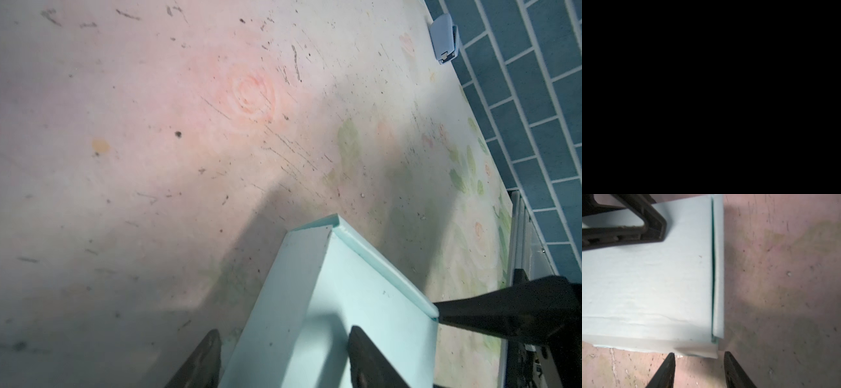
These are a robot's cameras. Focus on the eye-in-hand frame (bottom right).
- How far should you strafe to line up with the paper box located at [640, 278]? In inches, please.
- The off-center distance of the paper box located at [640, 278] from the gripper centerline is 1.8 in to the left.
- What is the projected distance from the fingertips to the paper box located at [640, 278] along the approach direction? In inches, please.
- The approach-axis offset between the TCP and the paper box located at [640, 278] is 0.9 in.
